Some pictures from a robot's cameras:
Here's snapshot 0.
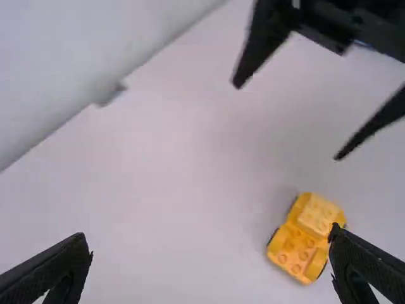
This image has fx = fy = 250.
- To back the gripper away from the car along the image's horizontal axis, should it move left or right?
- left
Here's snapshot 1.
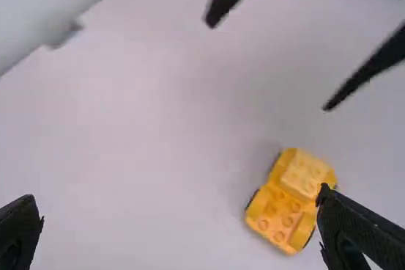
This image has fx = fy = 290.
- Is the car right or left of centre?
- right
